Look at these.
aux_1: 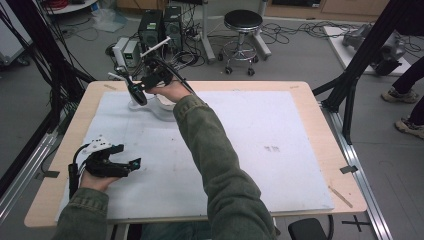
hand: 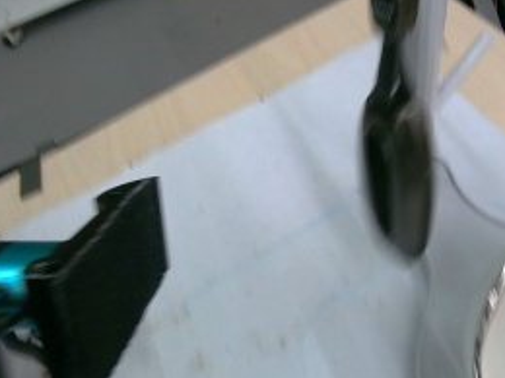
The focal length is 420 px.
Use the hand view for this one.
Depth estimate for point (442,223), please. I'd estimate 0.258 m.
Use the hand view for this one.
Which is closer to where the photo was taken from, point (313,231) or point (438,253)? Closer: point (438,253)
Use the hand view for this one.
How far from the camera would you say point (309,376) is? It's 0.251 m away.
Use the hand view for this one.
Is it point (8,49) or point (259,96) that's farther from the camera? Point (8,49) is further.
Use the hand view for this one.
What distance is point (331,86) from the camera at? The camera is 0.365 m from point (331,86).
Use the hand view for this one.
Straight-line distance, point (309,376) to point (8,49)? The distance is about 1.980 m.
